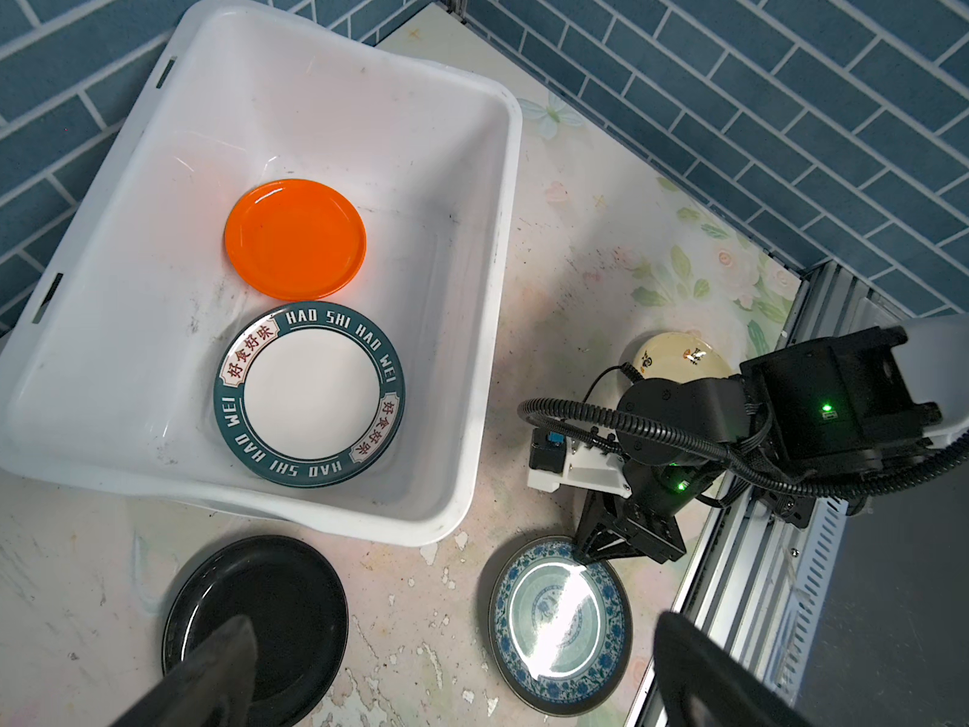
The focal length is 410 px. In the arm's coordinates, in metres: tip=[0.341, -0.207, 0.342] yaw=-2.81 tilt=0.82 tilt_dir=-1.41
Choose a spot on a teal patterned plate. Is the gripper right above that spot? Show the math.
Teal patterned plate: at (562, 624)
Spot straight below the gripper: (390, 571)
Error right in the picture ≈ 0.175 m
Error up in the picture ≈ -0.051 m
Picture right, in the arm's axes = (cos(yaw), sin(yaw)) = (cos(-2.81), sin(-2.81)) = (-0.946, -0.326)
Picture up, in the arm's axes = (-sin(yaw), cos(yaw)) = (0.326, -0.946)
Move = error right * picture right + error up * picture up = 0.175 * (-0.946, -0.326) + (-0.051) * (0.326, -0.946) = (-0.182, -0.009) m
Target = tip + move = (0.341, -0.207) + (-0.182, -0.009) = (0.159, -0.216) m
Distance to move = sqrt((-0.182)^2 + (-0.009)^2) = 0.182 m
Lined up (within 0.02 m)? 0.182 >= 0.02, so no
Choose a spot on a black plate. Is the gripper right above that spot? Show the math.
Black plate: at (267, 577)
Spot straight below the gripper: (390, 571)
Error right in the picture ≈ -0.111 m
Error up in the picture ≈ -0.002 m
Picture right, in the arm's axes = (cos(yaw), sin(yaw)) = (cos(-2.81), sin(-2.81)) = (-0.946, -0.326)
Picture up, in the arm's axes = (-sin(yaw), cos(yaw)) = (0.326, -0.946)
Move = error right * picture right + error up * picture up = -0.111 * (-0.946, -0.326) + (-0.002) * (0.326, -0.946) = (0.104, 0.038) m
Target = tip + move = (0.341, -0.207) + (0.104, 0.038) = (0.445, -0.169) m
Distance to move = sqrt(0.104^2 + 0.038^2) = 0.111 m
Lined up (within 0.02 m)? 0.111 >= 0.02, so no
